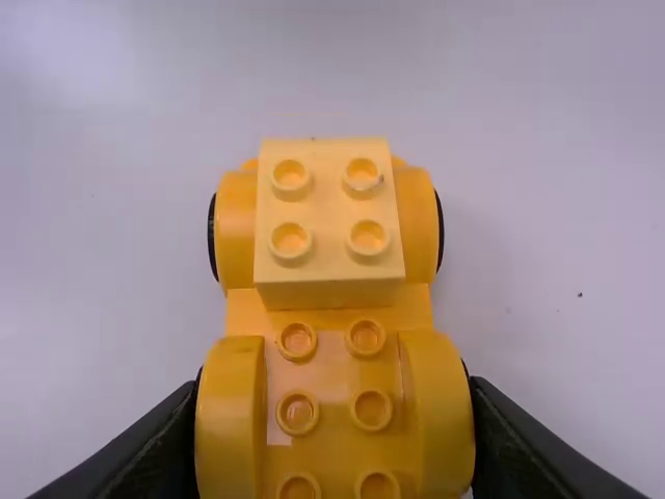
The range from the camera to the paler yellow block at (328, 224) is 3.5 inches.
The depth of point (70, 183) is 5.8 inches.
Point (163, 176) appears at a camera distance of 5.8 inches.
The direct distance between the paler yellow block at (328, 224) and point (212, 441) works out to 1.9 inches.
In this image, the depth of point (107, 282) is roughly 5.1 inches.
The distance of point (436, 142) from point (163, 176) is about 3.9 inches.
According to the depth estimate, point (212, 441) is 3.0 inches from the camera.
